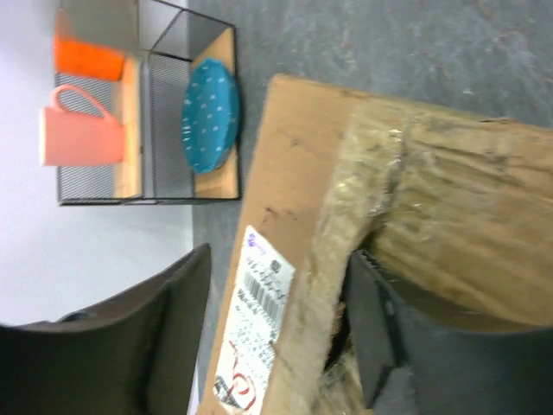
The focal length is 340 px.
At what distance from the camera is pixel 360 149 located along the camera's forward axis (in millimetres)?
130

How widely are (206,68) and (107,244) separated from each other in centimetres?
38.6

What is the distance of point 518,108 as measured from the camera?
24.9 centimetres

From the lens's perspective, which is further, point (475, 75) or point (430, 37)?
point (430, 37)

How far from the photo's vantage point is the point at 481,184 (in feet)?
0.313

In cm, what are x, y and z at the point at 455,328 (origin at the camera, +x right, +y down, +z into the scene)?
(3.1, 2.2, 6.1)

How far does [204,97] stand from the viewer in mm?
619

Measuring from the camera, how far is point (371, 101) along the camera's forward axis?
0.126 m

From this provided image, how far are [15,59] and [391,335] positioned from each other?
0.765 metres

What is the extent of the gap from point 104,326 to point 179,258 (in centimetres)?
70.8

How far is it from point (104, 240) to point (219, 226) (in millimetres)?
235

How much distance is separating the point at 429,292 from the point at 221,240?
56.1 cm

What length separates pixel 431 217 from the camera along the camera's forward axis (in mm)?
109

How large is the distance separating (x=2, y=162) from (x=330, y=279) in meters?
0.667

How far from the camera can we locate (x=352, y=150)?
0.435 ft

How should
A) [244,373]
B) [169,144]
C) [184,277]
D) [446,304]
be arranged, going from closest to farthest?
[446,304] → [184,277] → [244,373] → [169,144]

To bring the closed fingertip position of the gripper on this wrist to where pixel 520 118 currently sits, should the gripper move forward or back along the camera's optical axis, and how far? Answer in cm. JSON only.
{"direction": "forward", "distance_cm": 9.8}

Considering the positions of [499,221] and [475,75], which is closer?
[499,221]

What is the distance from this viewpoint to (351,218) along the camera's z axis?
0.431 feet

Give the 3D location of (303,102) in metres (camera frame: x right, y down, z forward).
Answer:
(0.010, -0.049, 0.154)

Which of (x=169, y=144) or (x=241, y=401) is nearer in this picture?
(x=241, y=401)

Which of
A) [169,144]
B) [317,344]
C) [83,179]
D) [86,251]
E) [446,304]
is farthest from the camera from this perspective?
[169,144]

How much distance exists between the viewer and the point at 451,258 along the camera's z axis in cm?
10.2

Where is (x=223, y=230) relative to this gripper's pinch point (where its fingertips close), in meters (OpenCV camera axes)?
(-0.106, 0.021, 0.473)

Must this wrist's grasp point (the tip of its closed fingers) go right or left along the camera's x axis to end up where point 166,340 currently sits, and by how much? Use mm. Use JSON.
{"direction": "left", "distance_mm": 30}

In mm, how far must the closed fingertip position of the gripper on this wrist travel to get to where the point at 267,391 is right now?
89

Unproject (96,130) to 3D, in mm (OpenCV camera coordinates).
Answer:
(-273, -115, 494)
